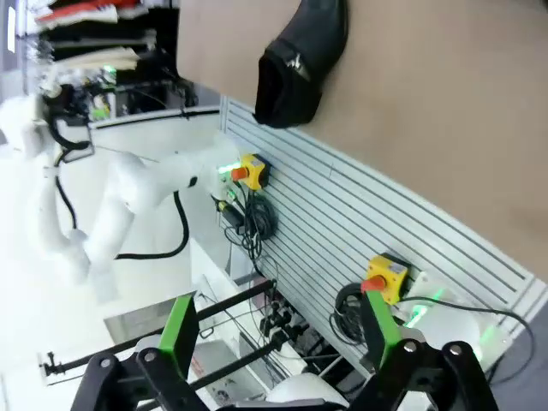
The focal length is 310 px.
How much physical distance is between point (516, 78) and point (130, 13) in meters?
1.961

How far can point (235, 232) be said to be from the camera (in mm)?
1074

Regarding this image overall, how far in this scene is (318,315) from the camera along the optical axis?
0.892 metres

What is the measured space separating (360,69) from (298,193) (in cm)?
44.7

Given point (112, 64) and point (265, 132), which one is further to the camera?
point (112, 64)

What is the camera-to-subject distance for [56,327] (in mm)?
1726

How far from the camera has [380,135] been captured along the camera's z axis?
0.426m

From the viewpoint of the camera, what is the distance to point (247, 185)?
0.983 m

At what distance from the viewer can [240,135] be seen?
977 millimetres

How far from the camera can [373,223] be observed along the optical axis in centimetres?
64.9

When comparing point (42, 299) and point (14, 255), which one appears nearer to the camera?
point (14, 255)

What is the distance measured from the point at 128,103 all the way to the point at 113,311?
2.305m

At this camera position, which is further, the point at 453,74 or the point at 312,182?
the point at 312,182

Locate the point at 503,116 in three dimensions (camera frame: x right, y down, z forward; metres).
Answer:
(0.264, -0.108, 0.274)

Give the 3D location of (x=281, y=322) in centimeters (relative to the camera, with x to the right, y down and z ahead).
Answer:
(2.5, 37.2, 98.1)

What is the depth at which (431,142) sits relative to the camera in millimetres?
366

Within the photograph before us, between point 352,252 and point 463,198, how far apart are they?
394 millimetres
